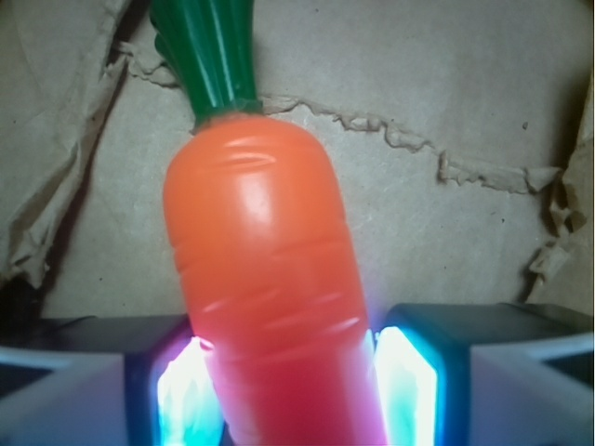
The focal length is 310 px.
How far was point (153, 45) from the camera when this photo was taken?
0.218 ft

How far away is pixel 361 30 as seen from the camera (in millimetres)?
69

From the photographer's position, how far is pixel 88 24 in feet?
0.214

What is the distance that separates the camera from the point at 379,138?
6.8 centimetres

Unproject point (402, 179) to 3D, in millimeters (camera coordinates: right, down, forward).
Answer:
(26, -11, 67)

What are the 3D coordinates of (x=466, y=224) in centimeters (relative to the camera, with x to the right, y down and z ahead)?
(4.1, -0.1, 6.6)

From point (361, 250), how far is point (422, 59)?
0.047 m

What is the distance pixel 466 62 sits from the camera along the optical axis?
6.9cm

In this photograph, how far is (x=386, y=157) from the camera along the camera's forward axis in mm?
67

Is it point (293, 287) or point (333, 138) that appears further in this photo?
point (333, 138)

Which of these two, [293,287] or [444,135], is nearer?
[293,287]

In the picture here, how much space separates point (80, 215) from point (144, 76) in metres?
0.033

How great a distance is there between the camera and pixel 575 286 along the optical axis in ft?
0.207

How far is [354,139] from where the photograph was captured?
67 millimetres

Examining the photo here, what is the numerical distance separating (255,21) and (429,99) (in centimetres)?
4.4

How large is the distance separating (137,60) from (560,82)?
0.103 metres

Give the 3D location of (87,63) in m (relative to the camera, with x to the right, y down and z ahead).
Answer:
(-0.043, -0.036, 0.064)

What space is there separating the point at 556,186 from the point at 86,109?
4.14 inches

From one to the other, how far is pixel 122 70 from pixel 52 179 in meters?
0.028

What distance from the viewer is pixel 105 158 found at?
64 mm
